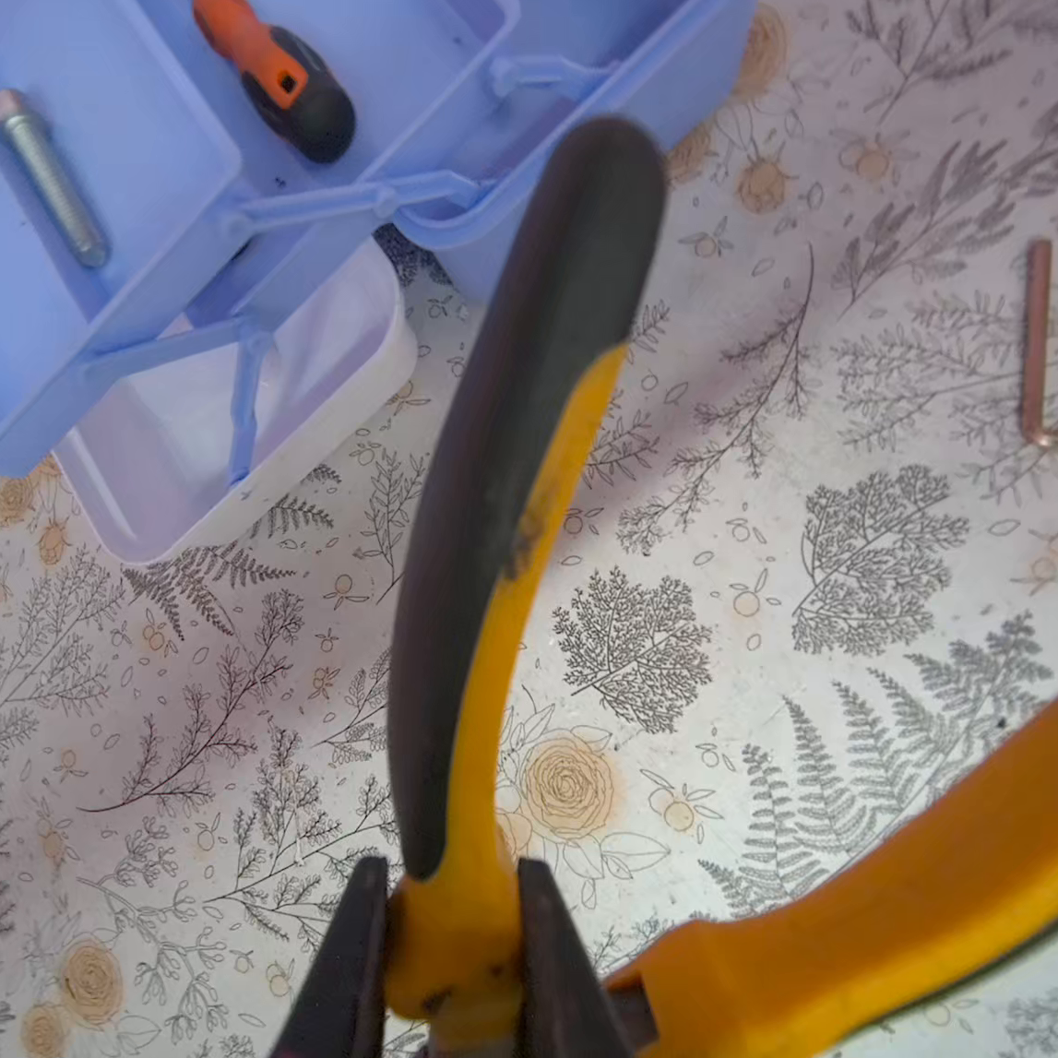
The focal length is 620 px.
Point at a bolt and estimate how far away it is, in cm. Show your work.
Position in the image: (50, 181)
Edge pixels: (0, 90), (105, 263)
Span in pixels = √((105 - 0)² + (263 - 90)²) = 202 px
Actual span ≈ 6.4 cm
Depth = focal length · actual span / span in pixels = 620 · 6.4 / 202 = 19.6 cm
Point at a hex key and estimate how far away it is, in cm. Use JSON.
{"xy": [1037, 342], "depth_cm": 21.6}
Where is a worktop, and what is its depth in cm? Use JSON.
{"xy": [77, 725], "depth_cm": 32.3}
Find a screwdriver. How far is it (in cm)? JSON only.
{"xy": [276, 75], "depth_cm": 19.4}
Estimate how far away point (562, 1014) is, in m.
0.057
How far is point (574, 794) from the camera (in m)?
0.252
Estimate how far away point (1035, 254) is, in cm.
21.8
